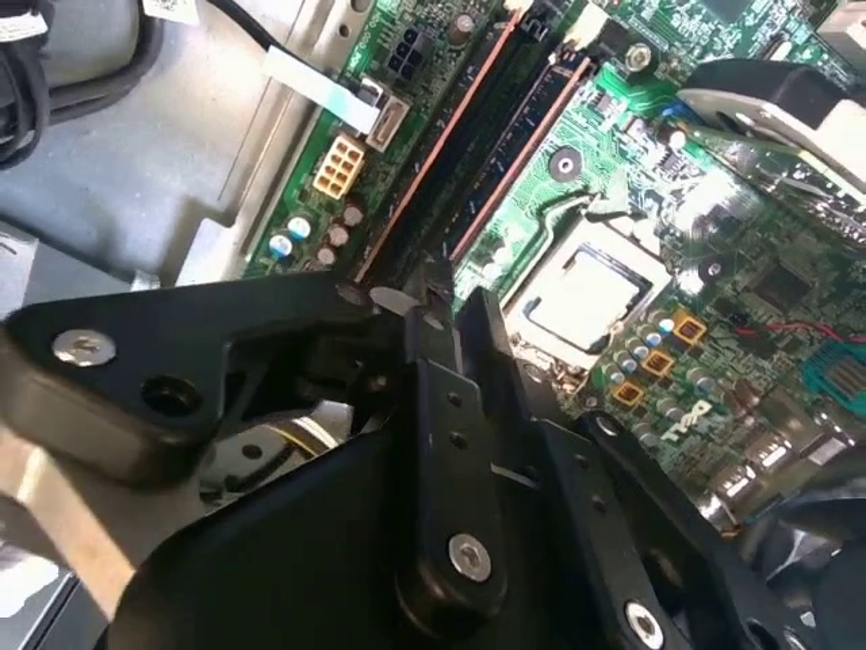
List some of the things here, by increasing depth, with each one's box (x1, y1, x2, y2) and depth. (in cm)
black RAM module: [444, 49, 598, 260], 14.7 cm
black cable: [0, 42, 50, 171], 17.0 cm
black cable: [50, 3, 165, 111], 17.4 cm
black cable: [50, 88, 133, 126], 18.1 cm
green motherboard: [246, 0, 866, 515], 21.1 cm

